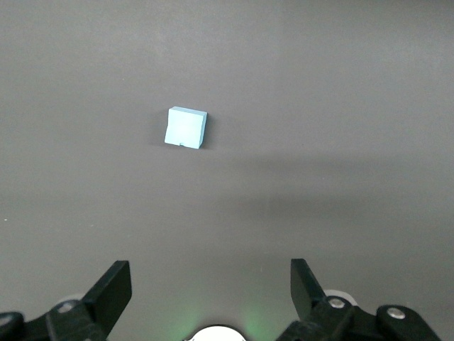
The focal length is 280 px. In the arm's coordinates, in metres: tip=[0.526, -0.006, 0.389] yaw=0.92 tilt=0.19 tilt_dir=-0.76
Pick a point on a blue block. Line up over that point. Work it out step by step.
Blue block: pixel (185, 131)
Where the gripper would land: (227, 150)
Gap right in the picture ≈ -0.070 m
Gap up in the picture ≈ 0.046 m
Picture right, in the arm's axes = (cos(yaw), sin(yaw)) = (cos(0.92), sin(0.92)) = (0.606, 0.796)
Picture up, in the arm's axes = (-sin(yaw), cos(yaw)) = (-0.796, 0.606)
Move = gap right × picture right + gap up × picture up = -0.070 × (0.606, 0.796) + 0.046 × (-0.796, 0.606) = (-0.079, -0.028) m
Goal = tip + move = (0.526, -0.006) + (-0.079, -0.028) = (0.447, -0.034) m
Distance to move = √((-0.079)² + (-0.028)²) = 0.084 m
Lined up before moving (within 0.02 m)? 0.084 ≥ 0.02, so no
